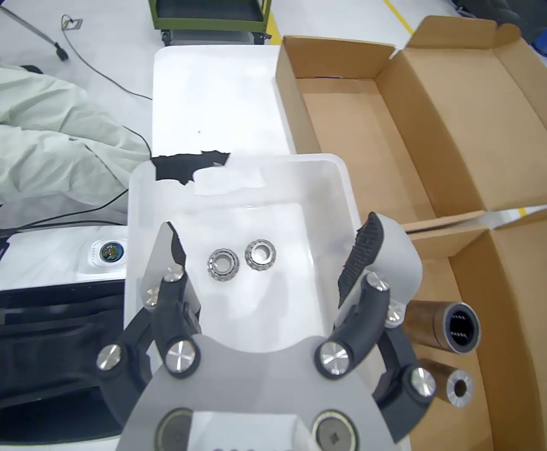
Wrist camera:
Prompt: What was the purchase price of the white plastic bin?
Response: The photo cannot show that.

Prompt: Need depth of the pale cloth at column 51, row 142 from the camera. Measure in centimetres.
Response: 39.9 cm

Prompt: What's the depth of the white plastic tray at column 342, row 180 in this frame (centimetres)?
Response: 19.7 cm

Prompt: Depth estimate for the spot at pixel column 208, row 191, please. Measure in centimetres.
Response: 23.3 cm

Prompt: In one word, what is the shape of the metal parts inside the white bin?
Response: Ring

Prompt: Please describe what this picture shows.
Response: A two-fingered gripper is positioned above a white plastic bin holding two metal ring-shaped parts, with open cardboard boxes to the right, one of which contains metal cylindrical parts.

